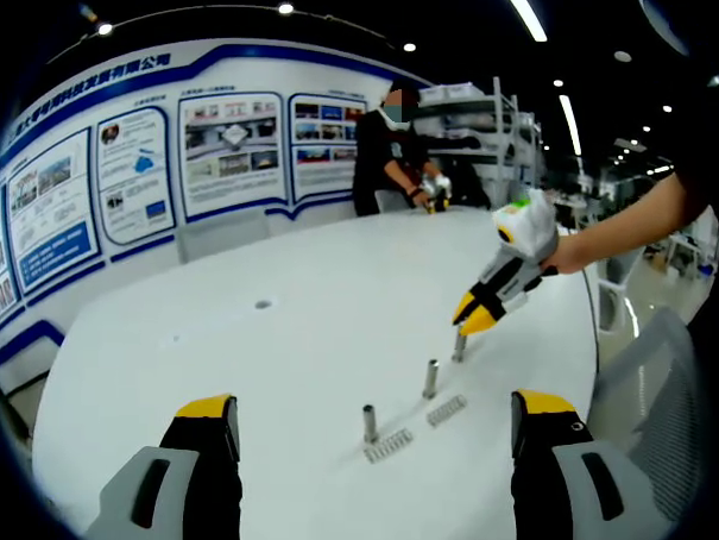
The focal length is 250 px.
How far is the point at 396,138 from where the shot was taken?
1.409 m

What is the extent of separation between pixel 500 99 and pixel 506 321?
216.1cm

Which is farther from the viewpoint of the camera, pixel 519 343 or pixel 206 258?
pixel 206 258

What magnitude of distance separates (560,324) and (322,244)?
795mm

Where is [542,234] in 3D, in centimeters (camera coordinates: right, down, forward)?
(21.1, -4.3, 23.4)

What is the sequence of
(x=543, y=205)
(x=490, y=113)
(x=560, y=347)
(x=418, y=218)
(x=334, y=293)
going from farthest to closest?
(x=490, y=113) > (x=418, y=218) > (x=334, y=293) > (x=560, y=347) > (x=543, y=205)

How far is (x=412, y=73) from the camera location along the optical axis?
8.875 ft

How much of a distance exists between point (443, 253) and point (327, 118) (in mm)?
2174

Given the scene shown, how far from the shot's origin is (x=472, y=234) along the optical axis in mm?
989

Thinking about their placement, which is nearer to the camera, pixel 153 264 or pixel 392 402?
pixel 392 402

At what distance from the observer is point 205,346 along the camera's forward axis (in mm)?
382

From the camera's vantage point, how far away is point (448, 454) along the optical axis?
7.79 inches

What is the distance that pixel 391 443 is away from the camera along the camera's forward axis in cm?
22.1

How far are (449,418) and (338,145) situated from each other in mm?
2639

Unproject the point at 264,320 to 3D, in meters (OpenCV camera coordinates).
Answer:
(-0.188, 0.098, 0.465)

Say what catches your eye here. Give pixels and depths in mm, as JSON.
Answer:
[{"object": "person", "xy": [393, 155], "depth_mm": 1420}]

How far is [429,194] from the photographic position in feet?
4.725

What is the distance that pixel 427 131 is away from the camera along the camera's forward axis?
120.98 inches
